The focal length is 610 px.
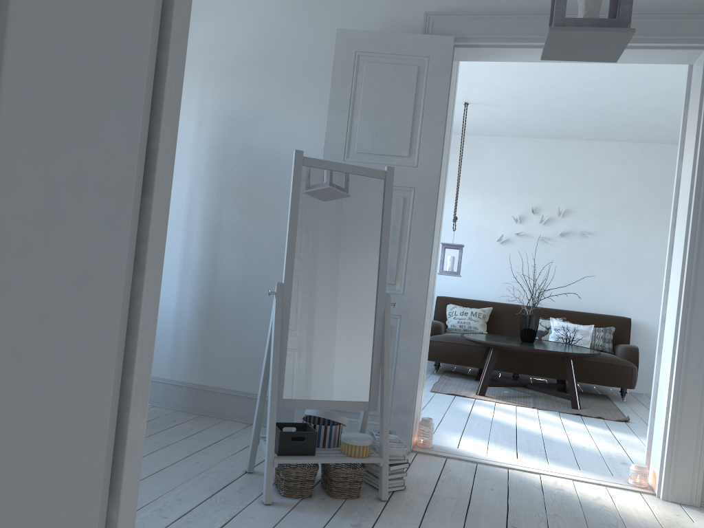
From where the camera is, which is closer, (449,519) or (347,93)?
(449,519)

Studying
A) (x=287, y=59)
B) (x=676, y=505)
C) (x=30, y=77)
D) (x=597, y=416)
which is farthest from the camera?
(x=597, y=416)

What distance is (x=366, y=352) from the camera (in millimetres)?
2791

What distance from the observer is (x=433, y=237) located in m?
3.47

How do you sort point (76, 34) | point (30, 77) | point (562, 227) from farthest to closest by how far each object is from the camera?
point (562, 227), point (76, 34), point (30, 77)

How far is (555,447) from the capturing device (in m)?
3.93

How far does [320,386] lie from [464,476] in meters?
0.99

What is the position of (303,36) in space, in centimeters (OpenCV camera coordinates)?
(-30, -145, 372)

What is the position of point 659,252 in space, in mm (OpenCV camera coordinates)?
(3437, -252, 6811)

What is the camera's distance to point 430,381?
6020 millimetres

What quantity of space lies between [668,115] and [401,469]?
188 inches

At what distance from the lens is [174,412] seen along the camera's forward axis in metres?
3.78

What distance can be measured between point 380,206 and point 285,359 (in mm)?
836

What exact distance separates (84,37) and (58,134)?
0.36 ft

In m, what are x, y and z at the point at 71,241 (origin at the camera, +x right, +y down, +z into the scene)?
(-0.30, -0.04, 0.66)

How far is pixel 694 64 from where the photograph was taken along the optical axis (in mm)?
3313

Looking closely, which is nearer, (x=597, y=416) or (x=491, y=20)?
(x=491, y=20)

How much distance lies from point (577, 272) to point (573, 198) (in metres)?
0.86

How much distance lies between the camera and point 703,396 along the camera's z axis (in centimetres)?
306

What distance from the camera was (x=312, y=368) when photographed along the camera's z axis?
269 centimetres

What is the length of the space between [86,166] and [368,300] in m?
2.18

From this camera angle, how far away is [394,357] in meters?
3.41

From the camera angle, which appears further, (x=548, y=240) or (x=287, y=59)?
(x=548, y=240)
